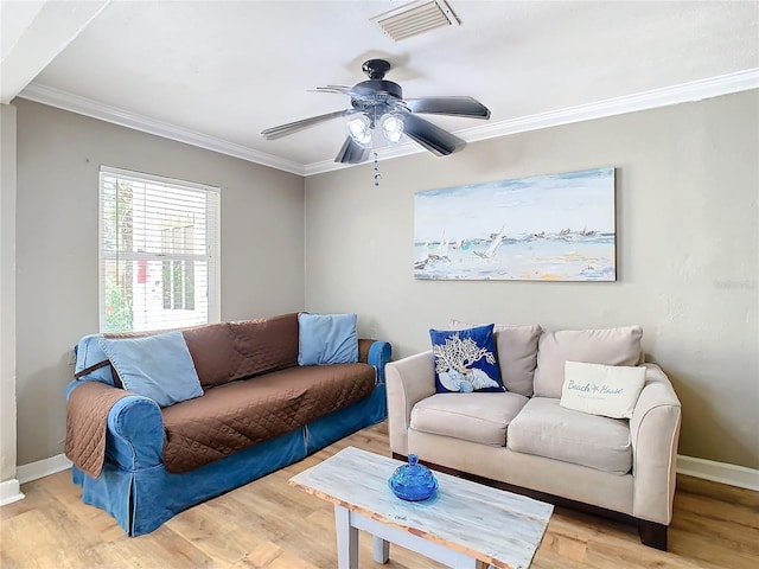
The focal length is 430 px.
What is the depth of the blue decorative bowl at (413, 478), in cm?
164.6
